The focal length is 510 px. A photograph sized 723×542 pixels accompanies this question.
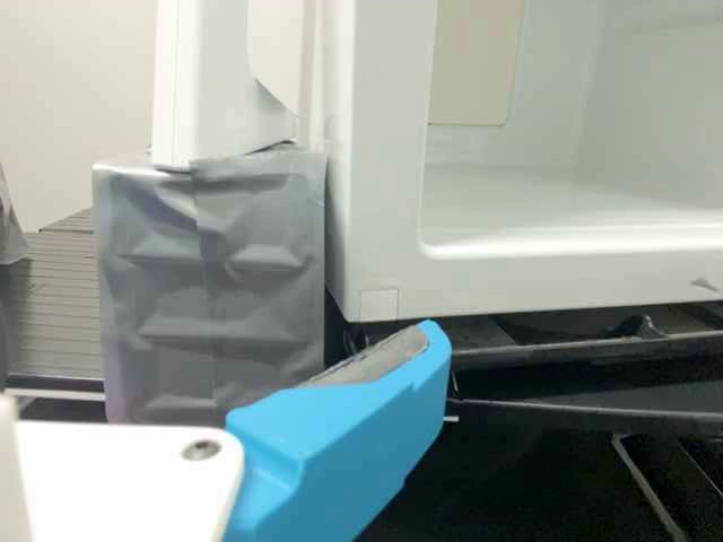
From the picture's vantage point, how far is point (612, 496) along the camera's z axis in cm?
39.1

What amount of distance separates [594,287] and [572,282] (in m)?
0.01

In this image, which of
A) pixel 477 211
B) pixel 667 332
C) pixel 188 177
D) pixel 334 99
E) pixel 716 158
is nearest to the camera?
pixel 188 177

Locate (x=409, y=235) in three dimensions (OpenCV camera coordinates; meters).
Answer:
(0.022, -0.016, 0.231)

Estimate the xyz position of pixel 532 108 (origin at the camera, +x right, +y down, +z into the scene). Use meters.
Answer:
(0.175, -0.165, 0.521)

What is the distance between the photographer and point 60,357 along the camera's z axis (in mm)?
277

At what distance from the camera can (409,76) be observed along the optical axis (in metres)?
0.21

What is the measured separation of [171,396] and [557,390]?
19.4 centimetres

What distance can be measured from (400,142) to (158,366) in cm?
14.0

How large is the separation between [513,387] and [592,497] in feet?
0.62

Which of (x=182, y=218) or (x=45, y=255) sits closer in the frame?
(x=182, y=218)

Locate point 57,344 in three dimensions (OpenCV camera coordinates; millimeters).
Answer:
(-173, 42, 291)

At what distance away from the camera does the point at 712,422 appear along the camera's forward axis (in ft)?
0.85

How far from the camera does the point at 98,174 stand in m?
0.19

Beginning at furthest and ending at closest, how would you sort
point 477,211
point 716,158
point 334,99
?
point 716,158
point 477,211
point 334,99

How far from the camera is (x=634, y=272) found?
0.27 m

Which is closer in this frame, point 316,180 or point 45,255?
point 316,180

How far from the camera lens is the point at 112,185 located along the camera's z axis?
0.19 m

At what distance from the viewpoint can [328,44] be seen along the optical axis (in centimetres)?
24.2

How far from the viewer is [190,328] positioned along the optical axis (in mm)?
213

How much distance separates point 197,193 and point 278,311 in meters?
0.06

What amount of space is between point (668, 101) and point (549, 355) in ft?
0.96
